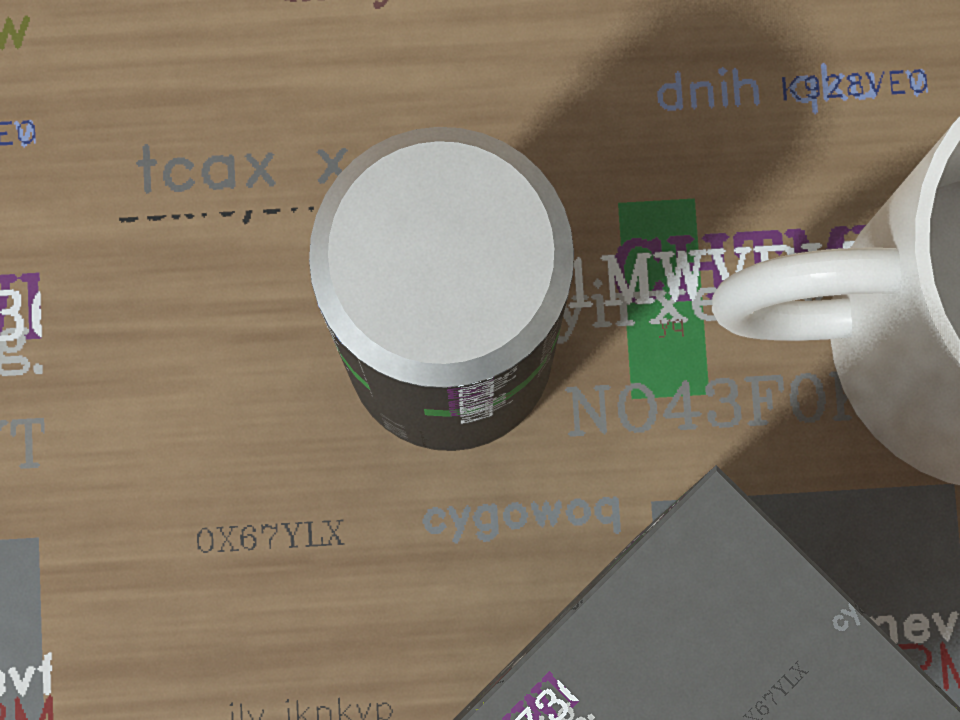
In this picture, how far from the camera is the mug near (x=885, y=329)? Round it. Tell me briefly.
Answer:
Maybe 50 cm.
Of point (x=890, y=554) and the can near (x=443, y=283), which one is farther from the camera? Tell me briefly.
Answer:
Point (x=890, y=554) is further.
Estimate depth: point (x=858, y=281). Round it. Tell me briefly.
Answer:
Looks like 47 cm.
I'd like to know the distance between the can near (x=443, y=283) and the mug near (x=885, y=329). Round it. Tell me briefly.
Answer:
It's about 12 cm.
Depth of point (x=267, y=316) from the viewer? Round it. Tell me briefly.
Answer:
Close to 57 cm.
